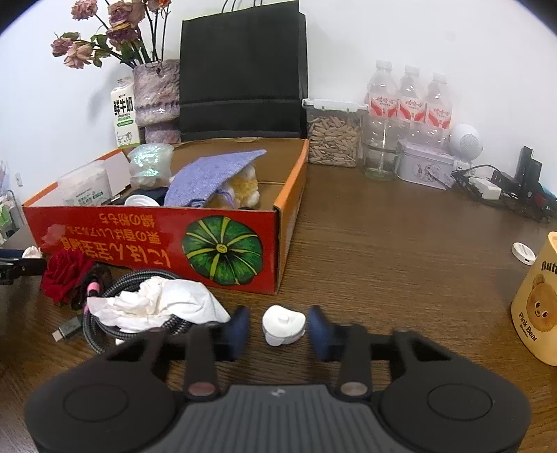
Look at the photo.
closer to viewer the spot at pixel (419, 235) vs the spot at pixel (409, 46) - The spot at pixel (419, 235)
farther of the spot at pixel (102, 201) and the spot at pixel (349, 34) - The spot at pixel (349, 34)
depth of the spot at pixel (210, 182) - 220 mm
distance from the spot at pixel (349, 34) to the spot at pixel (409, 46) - 130 mm
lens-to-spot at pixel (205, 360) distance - 68 mm
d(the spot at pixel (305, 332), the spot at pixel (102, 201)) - 280 mm
